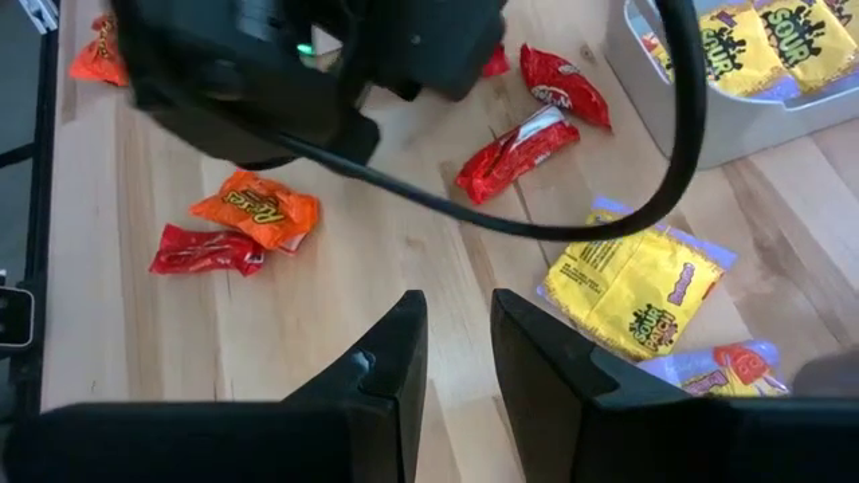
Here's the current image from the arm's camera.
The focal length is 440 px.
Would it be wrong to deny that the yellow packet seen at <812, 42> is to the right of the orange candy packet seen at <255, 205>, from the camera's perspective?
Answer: yes
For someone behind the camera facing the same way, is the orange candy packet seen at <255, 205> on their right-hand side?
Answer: no
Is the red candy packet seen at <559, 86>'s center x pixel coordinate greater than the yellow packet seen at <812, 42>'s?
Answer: no
